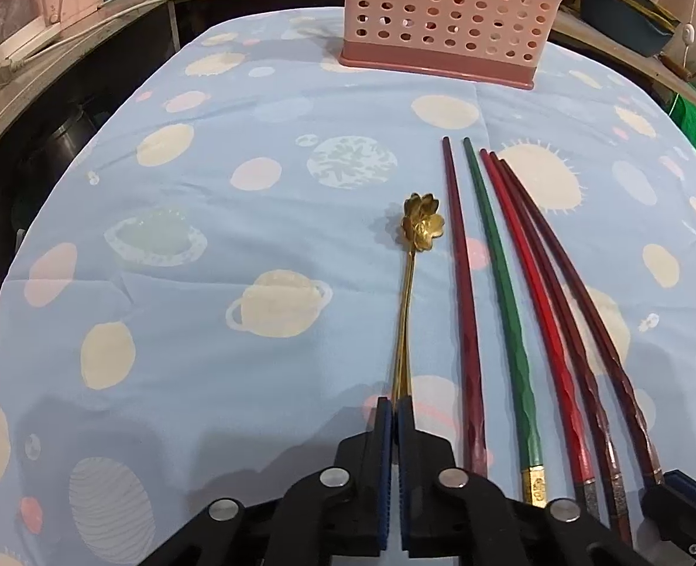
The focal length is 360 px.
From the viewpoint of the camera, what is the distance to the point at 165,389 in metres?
0.133

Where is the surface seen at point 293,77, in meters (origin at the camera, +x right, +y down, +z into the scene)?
(-0.051, -0.176, 0.271)

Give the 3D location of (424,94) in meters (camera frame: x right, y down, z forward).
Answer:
(0.055, -0.151, 0.253)

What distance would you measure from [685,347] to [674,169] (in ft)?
0.738

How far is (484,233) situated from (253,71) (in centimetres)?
25.6

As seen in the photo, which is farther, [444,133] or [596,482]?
[444,133]

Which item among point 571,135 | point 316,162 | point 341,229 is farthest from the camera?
point 571,135

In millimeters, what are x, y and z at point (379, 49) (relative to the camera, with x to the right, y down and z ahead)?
(21, -207, 270)

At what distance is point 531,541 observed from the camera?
0.054 meters

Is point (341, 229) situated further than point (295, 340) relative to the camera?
Yes

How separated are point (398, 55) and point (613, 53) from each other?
496 millimetres

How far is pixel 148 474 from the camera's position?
4.47 inches

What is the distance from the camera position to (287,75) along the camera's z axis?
0.274m

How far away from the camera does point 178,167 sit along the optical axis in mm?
206

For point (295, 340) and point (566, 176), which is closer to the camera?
point (295, 340)

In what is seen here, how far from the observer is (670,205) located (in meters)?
0.202

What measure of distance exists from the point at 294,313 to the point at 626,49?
827mm

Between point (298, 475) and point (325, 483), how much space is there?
0.168ft

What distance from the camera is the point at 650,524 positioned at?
0.297 ft

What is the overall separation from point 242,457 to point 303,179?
145 millimetres

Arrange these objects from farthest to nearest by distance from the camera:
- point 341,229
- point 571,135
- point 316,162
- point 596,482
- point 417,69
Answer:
point 417,69 > point 571,135 > point 316,162 > point 341,229 > point 596,482

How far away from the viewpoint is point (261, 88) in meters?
0.260

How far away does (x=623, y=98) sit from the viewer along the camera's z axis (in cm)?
32.1
